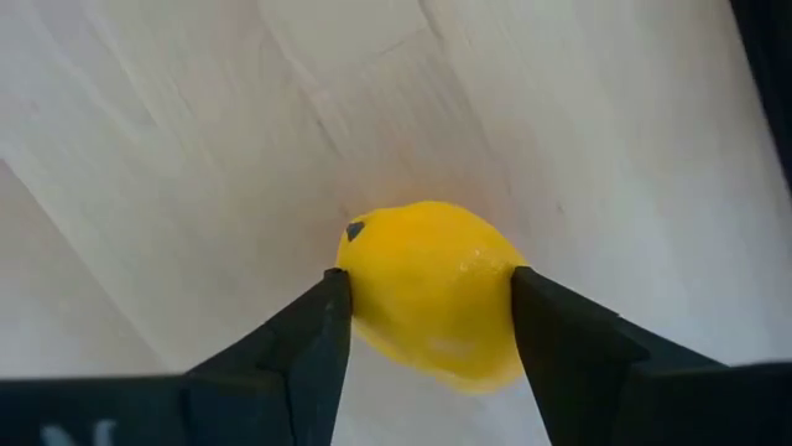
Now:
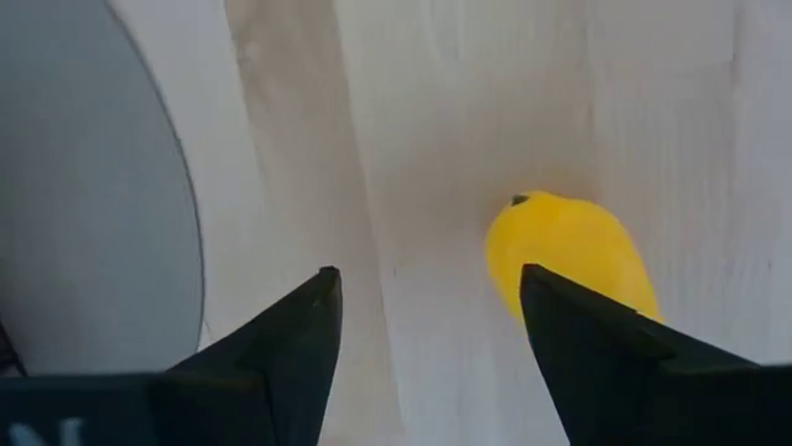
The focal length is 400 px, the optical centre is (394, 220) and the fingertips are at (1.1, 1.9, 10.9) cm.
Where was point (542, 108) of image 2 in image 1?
[273, 140]
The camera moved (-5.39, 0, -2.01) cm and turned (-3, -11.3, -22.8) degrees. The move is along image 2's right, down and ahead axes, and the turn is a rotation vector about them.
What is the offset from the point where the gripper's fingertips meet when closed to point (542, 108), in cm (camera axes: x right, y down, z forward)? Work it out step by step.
Same point in image 1: (273, 140)
Lens distortion: small
Corrected for the turn = (273, 140) rotated by (3, 11.3, 22.8) degrees = (395, 96)
Parallax in x = 395 - 542 = -147 px
Pixels from centre = 395 - 394 = 1 px
Depth = (focal length * move right - pixels from centre * move ahead) / parallax = (400 * (-5.39) - 1 * (-2.01)) / (-147) = (-2156 - (-2.01)) / (-147) = -2153.99 / (-147) = 14.7 cm
Right of the camera = (x - centre x) * depth / focal length = (542 - 394) * 14.7 / 400 = 5.4 cm
Down from the camera = (y - centre y) * depth / focal length = (108 - 220) * 14.7 / 400 = -4.1 cm
From the fingertips = (right, down, depth) - fingertips = (5.4, -4.1, 14.7) - (1.1, 1.9, 10.9) = (4.3, -6.0, 3.8) cm
Would closing now pinch that exact spot? no
